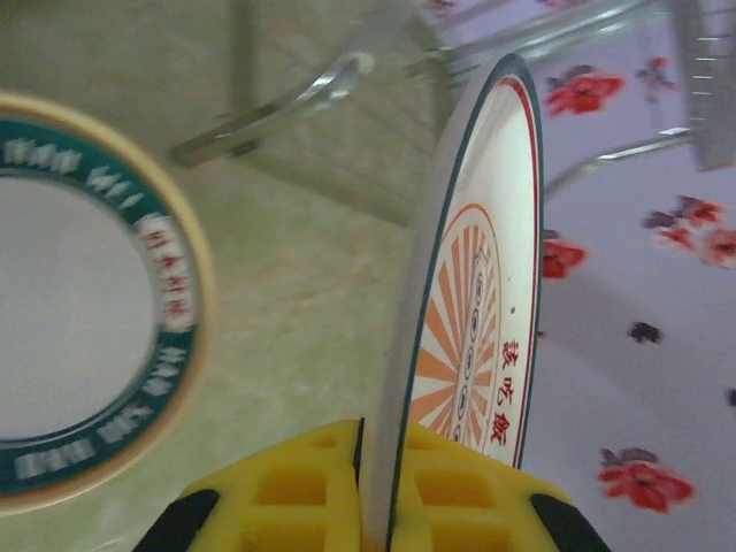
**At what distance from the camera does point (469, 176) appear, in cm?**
Approximately 13.1 cm.

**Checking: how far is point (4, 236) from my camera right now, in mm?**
Approximately 236 mm.

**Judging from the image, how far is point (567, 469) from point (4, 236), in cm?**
Approximately 76.2 cm.

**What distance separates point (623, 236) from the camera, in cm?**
Approximately 69.1 cm.

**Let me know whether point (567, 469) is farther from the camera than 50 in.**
No.

